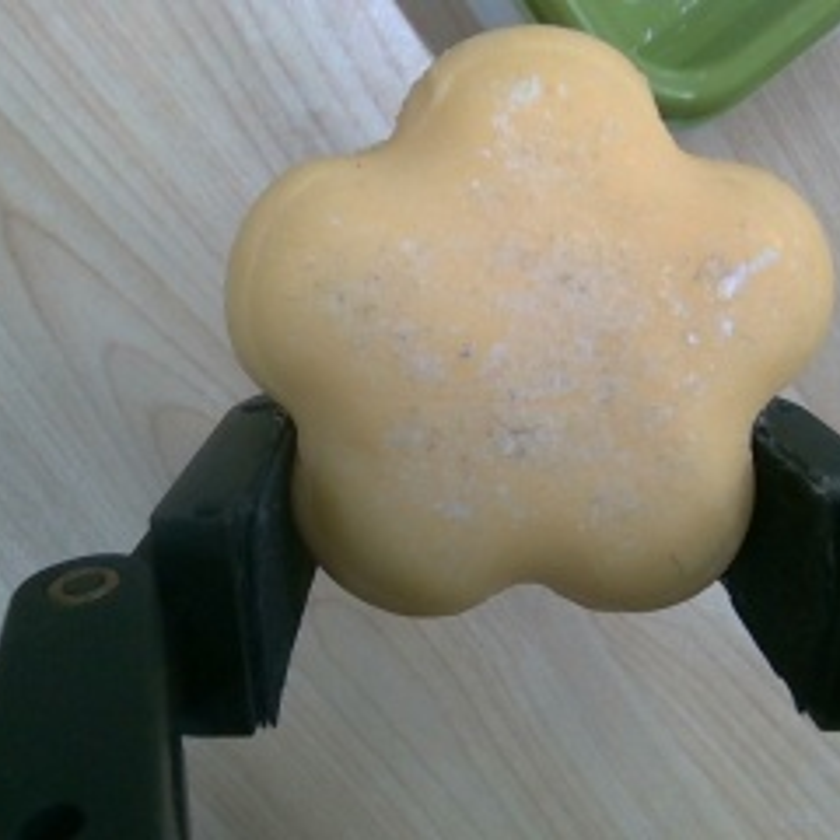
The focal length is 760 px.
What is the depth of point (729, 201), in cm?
6.8
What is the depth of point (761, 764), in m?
0.18
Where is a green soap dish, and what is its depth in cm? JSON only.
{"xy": [708, 47], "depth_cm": 12.8}
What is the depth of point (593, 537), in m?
0.07
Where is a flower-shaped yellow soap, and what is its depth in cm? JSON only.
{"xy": [526, 288], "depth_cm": 6.6}
